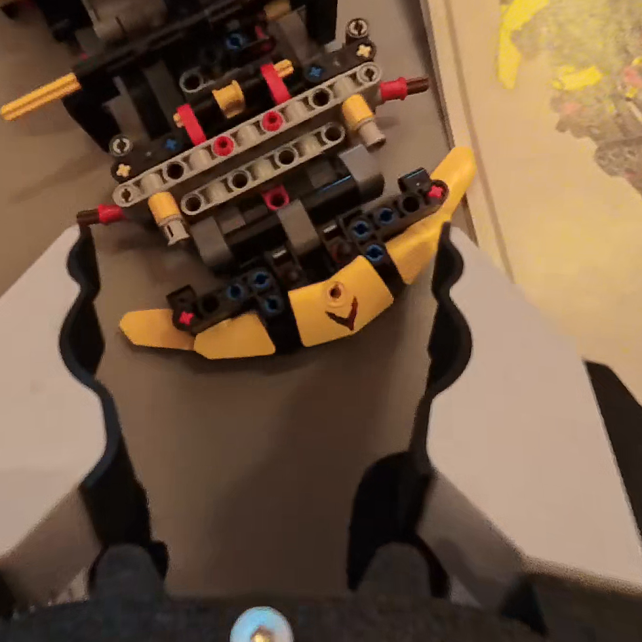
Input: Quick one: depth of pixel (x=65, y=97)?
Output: Approx. 14.2 centimetres.
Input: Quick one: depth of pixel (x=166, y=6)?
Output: Approx. 15.6 centimetres.
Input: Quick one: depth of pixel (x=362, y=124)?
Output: Approx. 15.1 centimetres.
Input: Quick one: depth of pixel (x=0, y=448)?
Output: Approx. 7.1 centimetres.
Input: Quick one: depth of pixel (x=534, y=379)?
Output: Approx. 8.8 centimetres.
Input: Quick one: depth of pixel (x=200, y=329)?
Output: Approx. 15.1 centimetres.
